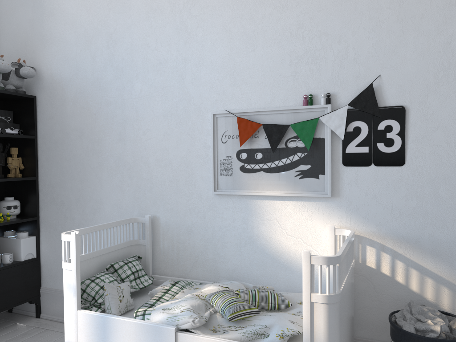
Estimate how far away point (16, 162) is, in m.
2.918
